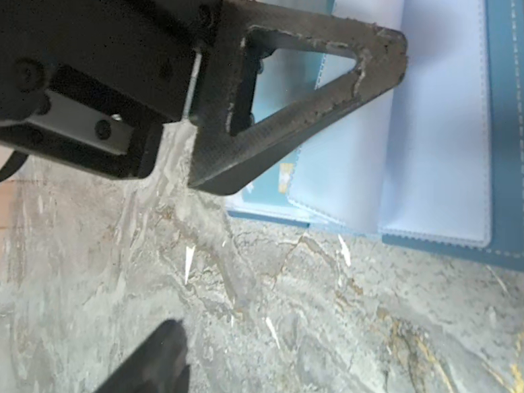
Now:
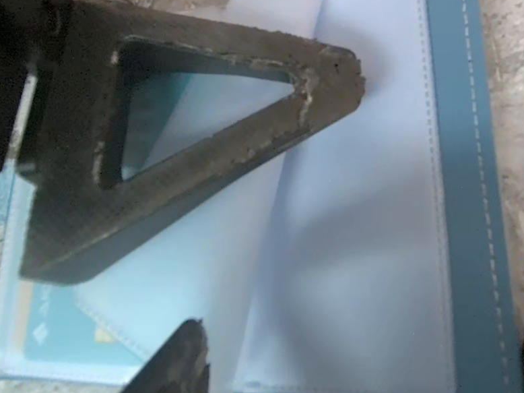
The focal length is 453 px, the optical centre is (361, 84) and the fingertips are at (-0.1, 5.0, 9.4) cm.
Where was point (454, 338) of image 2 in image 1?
[491, 204]
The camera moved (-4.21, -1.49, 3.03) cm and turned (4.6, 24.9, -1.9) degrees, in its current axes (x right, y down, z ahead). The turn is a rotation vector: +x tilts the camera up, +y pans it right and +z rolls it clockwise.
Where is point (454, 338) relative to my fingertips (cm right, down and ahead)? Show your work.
In image 1: (491, 204)
Lens distortion: small
With the camera's turn undone = (491, 204) rotated by (-4.6, -24.9, 1.9) degrees = (286, 242)
Parallax in x = 286 - 454 = -168 px
Pixels from centre = 286 - 361 = -75 px
Depth = (focal length * move right - pixels from centre * move ahead) / parallax = (453 * (-4.21) - (-75) * 3.03) / (-168) = (-1907.13 - (-227.25)) / (-168) = -1679.88 / (-168) = 10.0 cm
Right of the camera: about 2.1 cm
Down from the camera: about 5.3 cm
From the fingertips = (right, down, depth) - fingertips = (2.1, 5.3, 10.0) - (-0.1, 5.0, 9.4) = (2.2, 0.3, 0.6) cm
Would closing now pinch that exact spot? maybe
